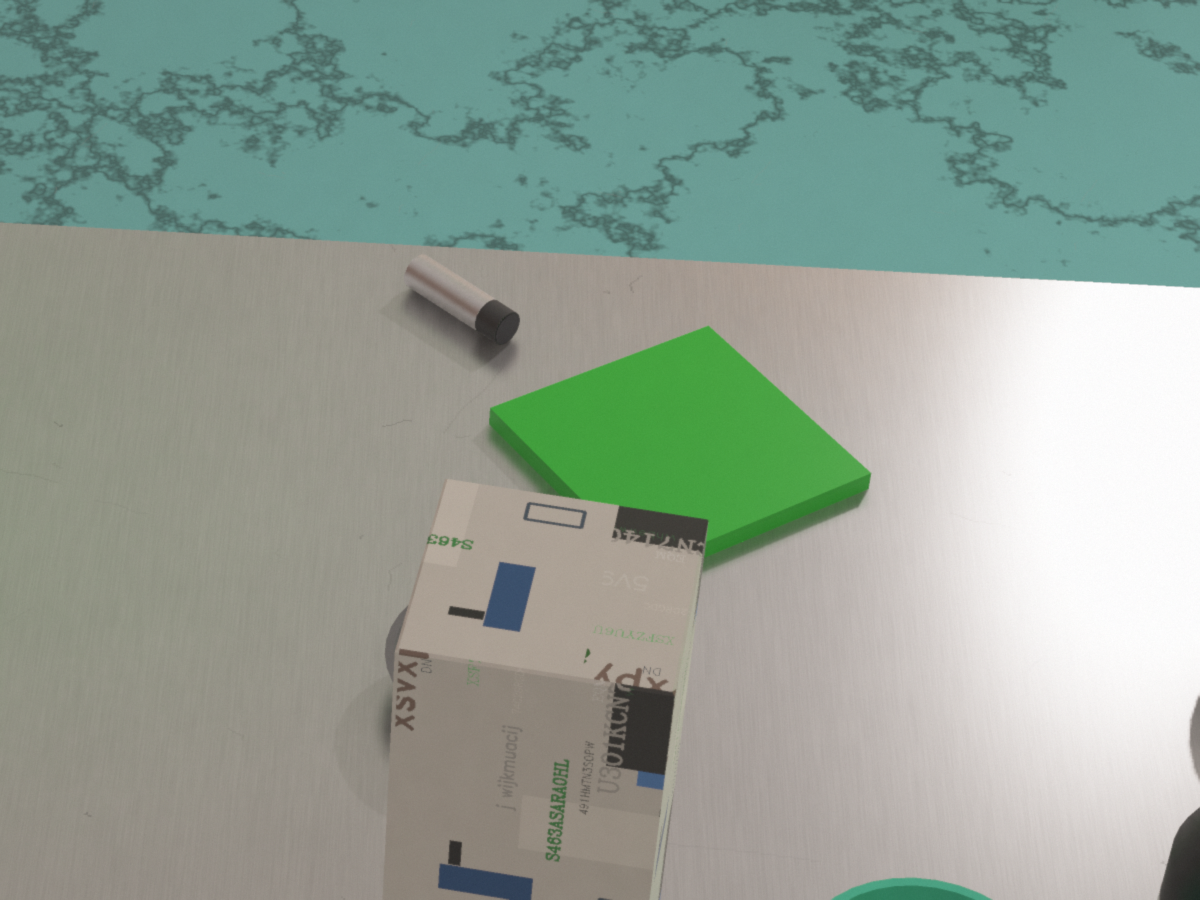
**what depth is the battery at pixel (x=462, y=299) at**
Roughly 1.28 m.

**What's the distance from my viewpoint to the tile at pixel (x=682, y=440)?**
About 1.23 m from the camera.

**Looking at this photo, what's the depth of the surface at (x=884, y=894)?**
Roughly 0.92 m.

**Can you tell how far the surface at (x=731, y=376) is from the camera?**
It's 1.26 m away.

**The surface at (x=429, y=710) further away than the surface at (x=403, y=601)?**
no

